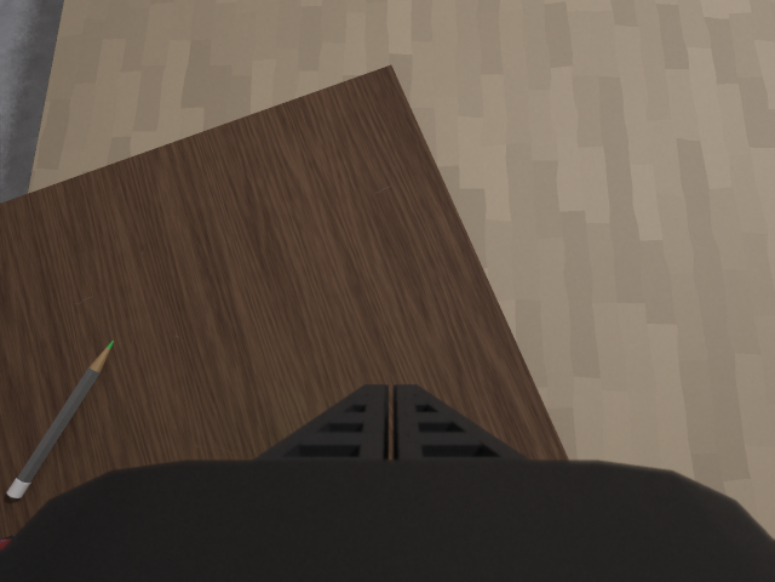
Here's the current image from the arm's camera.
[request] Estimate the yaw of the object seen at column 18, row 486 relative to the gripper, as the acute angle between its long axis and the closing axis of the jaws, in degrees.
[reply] 62 degrees
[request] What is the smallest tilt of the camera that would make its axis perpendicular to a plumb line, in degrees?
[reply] 76 degrees
